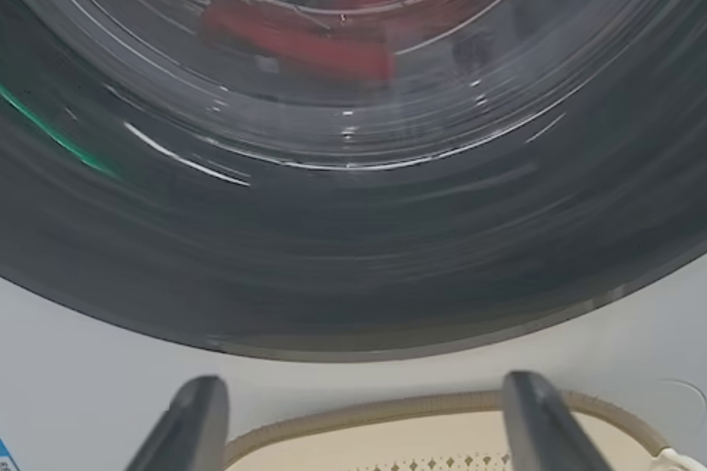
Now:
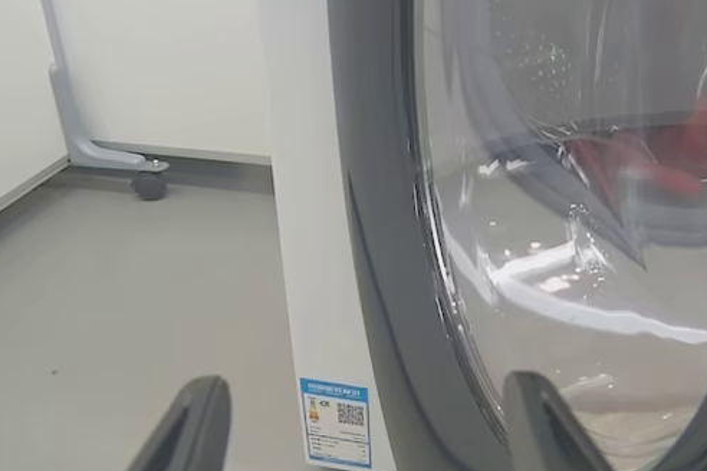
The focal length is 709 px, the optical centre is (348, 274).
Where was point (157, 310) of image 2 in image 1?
out of view
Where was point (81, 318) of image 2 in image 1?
out of view
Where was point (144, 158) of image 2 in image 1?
out of view
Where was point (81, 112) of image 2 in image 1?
out of view
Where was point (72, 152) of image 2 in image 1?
out of view
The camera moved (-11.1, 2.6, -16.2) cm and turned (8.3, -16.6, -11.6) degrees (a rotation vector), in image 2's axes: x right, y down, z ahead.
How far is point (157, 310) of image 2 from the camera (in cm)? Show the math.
In image 1: out of view, so can't triangulate
Estimated depth ≈ 89.3 cm
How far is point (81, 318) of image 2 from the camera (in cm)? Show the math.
In image 1: out of view, so can't triangulate
Estimated depth ≈ 88.3 cm
